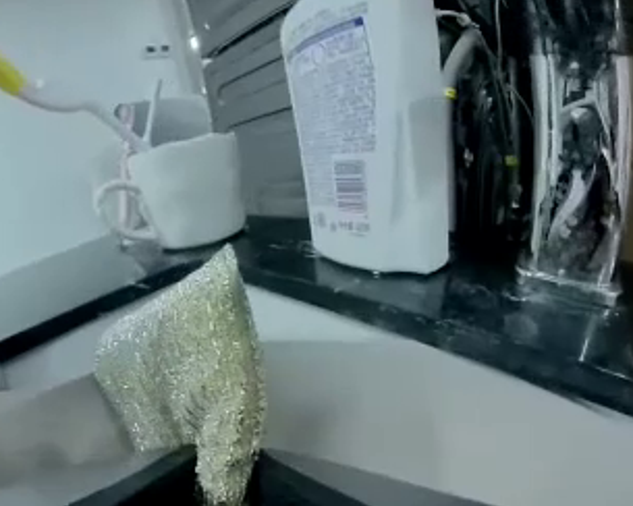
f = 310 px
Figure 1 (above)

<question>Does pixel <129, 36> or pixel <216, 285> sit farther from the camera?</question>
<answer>Pixel <129, 36>.</answer>
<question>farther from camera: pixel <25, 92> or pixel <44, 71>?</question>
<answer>Pixel <44, 71>.</answer>
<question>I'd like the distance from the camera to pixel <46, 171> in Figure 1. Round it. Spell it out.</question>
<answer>One hundred thirty-six centimetres.</answer>
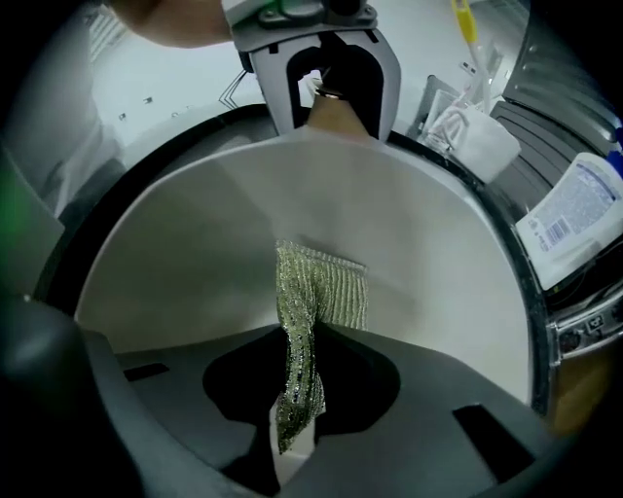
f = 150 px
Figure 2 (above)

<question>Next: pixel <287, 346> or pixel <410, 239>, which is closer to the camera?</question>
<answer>Pixel <287, 346>.</answer>
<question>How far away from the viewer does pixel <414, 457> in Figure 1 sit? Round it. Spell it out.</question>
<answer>Nine centimetres.</answer>
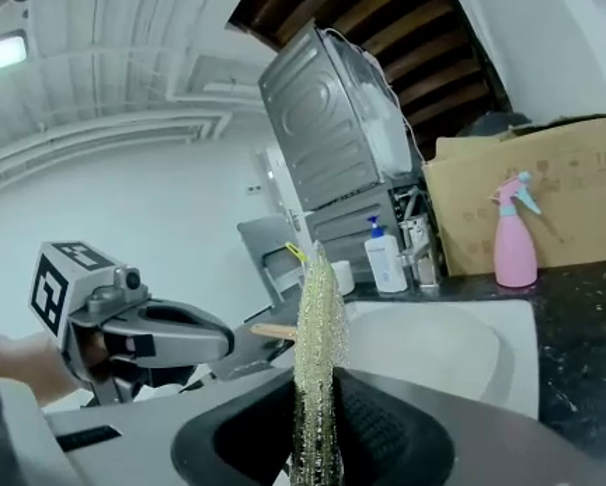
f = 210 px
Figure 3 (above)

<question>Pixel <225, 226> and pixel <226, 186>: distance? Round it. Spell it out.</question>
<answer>Forty-nine centimetres.</answer>
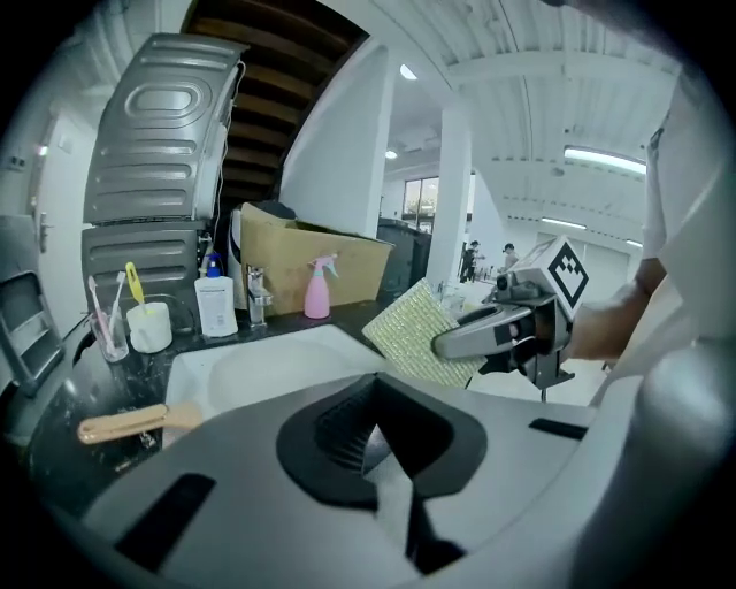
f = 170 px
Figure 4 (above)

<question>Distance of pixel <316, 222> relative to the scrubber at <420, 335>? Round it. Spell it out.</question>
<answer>One hundred forty centimetres.</answer>
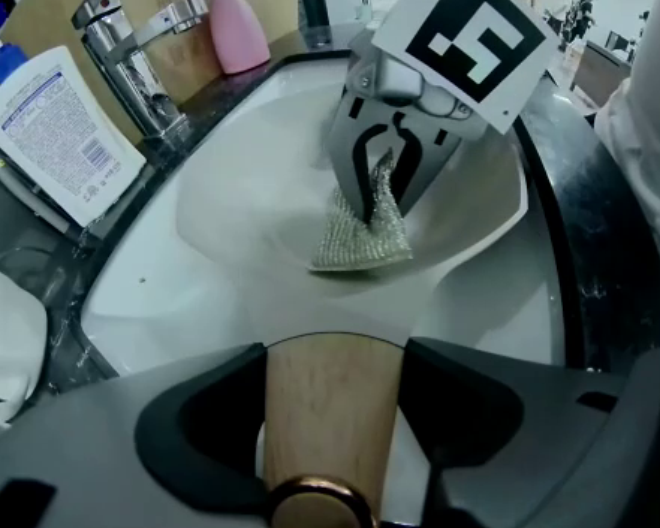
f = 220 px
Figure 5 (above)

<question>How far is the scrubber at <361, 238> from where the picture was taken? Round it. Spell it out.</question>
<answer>Nineteen centimetres.</answer>
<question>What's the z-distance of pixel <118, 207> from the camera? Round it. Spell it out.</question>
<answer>Fifteen centimetres.</answer>
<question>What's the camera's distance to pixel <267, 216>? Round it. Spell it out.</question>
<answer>Twenty-four centimetres.</answer>
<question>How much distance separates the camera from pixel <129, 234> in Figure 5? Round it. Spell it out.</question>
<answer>Sixteen centimetres.</answer>
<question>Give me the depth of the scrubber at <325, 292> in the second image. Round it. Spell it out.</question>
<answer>Eleven centimetres.</answer>
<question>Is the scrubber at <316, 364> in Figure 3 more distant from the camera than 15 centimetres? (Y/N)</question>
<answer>N.</answer>
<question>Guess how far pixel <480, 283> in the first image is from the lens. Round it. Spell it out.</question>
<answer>Fifteen centimetres.</answer>
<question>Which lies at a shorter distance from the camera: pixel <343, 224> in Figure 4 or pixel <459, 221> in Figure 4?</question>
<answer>Pixel <343, 224> in Figure 4.</answer>
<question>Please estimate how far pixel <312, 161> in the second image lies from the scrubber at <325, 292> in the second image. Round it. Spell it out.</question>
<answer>Ten centimetres.</answer>
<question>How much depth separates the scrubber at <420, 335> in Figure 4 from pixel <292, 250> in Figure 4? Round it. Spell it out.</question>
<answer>Thirty-two centimetres.</answer>
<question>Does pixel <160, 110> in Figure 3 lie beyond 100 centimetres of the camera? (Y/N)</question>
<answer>Y.</answer>
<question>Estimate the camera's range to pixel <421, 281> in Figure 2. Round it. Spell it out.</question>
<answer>Twelve centimetres.</answer>
